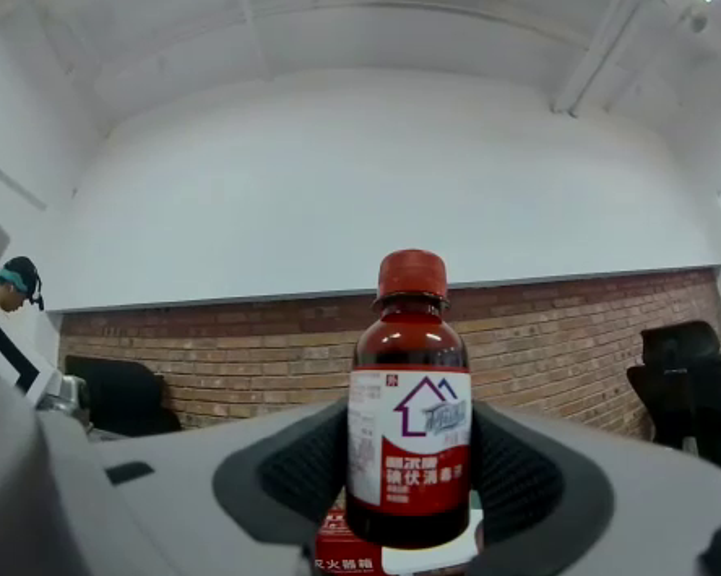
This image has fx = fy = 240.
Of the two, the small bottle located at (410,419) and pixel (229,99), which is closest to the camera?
the small bottle located at (410,419)
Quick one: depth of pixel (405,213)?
106.1 cm
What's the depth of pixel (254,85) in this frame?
151.3 cm
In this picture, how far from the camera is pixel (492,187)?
107.6 cm
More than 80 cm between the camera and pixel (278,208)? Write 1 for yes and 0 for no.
1
